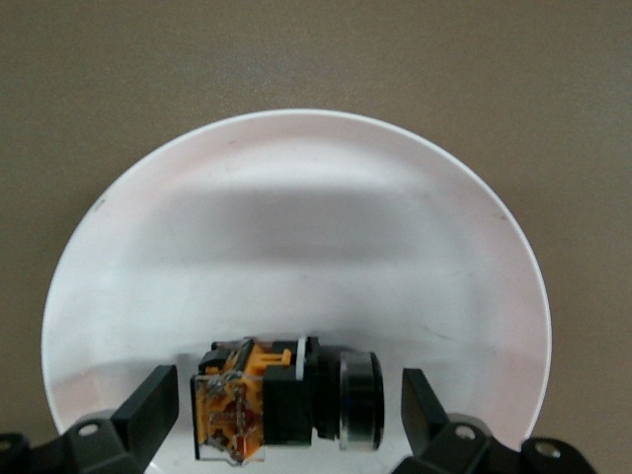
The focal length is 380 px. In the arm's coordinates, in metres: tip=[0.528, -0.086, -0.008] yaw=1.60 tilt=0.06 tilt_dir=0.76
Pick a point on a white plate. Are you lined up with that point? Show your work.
White plate: pixel (332, 226)
Going straight down, the gripper lands at: (293, 377)
Error right in the picture ≈ 0.016 m
Error up in the picture ≈ 0.067 m
Picture right, in the arm's axes = (cos(yaw), sin(yaw)) = (cos(1.60), sin(1.60)) = (-0.029, 1.000)
Picture up, in the arm's axes = (-sin(yaw), cos(yaw)) = (-1.000, -0.029)
Move = error right · picture right + error up · picture up = 0.016 · (-0.029, 1.000) + 0.067 · (-1.000, -0.029) = (-0.067, 0.014) m
Target = tip + move = (0.528, -0.086) + (-0.067, 0.014) = (0.461, -0.072) m
Length of the move = √((-0.067)² + 0.014²) = 0.068 m
Lined up (within 0.02 m)? 0.068 ≥ 0.02, so no
